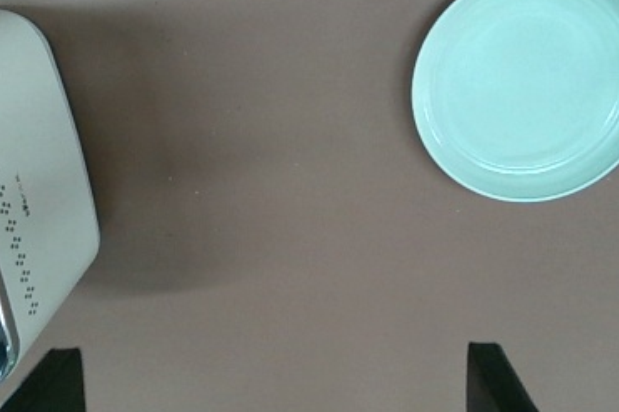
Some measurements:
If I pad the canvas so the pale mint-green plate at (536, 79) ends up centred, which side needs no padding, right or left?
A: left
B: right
A: left
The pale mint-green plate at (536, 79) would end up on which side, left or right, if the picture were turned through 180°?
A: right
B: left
B: left
